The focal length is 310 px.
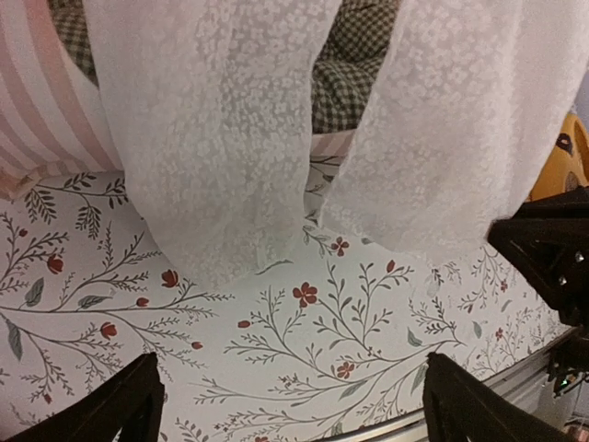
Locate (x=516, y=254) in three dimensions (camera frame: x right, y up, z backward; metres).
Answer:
(0.142, -0.024, -0.163)

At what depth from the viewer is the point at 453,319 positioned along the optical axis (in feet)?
0.944

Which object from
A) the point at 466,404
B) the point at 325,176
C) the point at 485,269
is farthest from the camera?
the point at 485,269

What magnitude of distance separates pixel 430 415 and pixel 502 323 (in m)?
0.339

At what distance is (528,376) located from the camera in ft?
1.174

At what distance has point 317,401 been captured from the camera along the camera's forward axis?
22.6 centimetres

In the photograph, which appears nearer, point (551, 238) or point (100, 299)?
point (551, 238)

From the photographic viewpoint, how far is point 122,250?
0.184 metres

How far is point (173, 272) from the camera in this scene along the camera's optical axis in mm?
196

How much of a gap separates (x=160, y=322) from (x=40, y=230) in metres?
0.104

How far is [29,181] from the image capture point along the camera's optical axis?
6.35 inches

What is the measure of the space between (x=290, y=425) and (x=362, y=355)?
0.084m

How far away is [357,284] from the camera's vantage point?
0.246 metres

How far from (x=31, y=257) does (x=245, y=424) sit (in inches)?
7.70

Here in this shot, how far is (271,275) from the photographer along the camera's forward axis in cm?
22.1

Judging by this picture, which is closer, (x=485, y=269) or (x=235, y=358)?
(x=235, y=358)

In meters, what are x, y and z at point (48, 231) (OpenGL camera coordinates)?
(-0.161, -0.010, -0.165)
